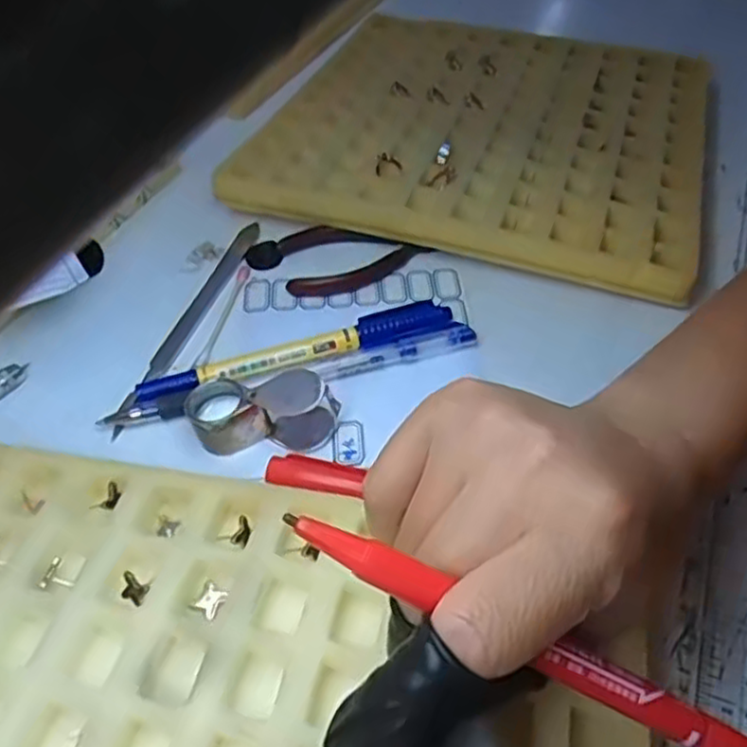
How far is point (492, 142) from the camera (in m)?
0.43
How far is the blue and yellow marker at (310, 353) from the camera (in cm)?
32.2
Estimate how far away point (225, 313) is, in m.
0.34
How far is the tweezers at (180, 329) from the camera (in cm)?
34.6
